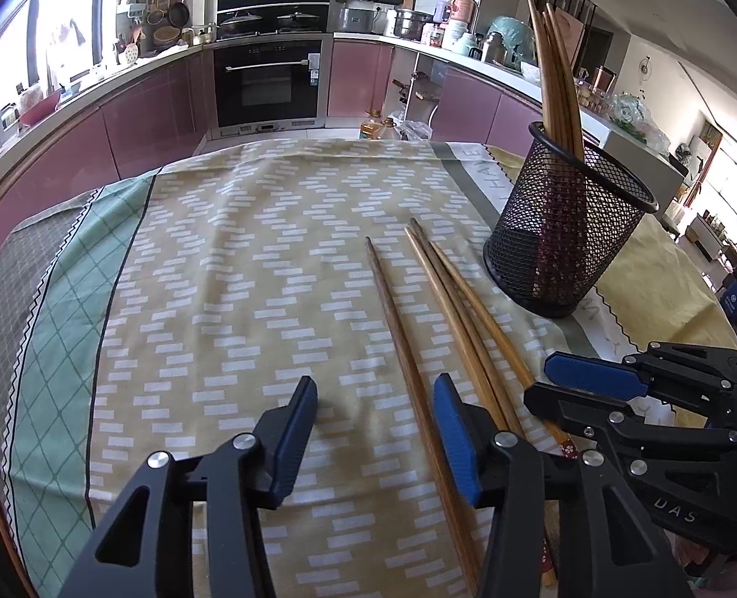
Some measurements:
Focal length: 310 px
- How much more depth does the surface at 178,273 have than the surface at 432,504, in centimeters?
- ~5.8 centimeters.
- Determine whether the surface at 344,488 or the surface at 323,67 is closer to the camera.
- The surface at 344,488.
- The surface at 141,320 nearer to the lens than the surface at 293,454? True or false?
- False.
